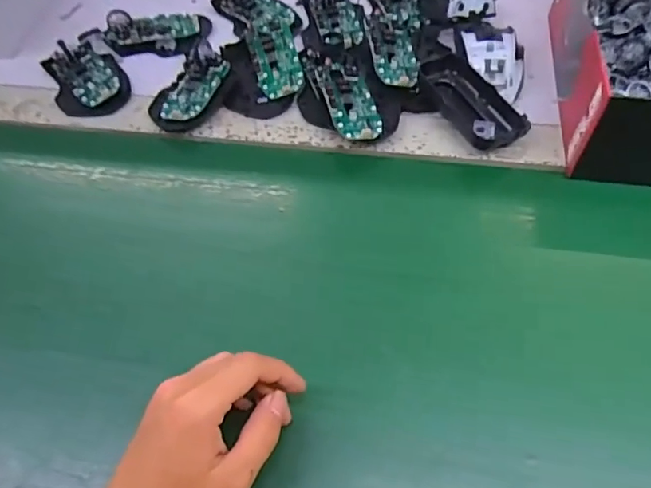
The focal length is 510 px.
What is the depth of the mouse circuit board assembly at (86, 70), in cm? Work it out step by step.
Opposite edges: (85, 33), (116, 111)
Physical span ≈ 9.0 cm
Span in the image = √((116 - 85)² + (111 - 33)²) = 84 px
Distance = focal length · physical span / span in the image = 510 · 9.0 / 84 = 54.6 cm
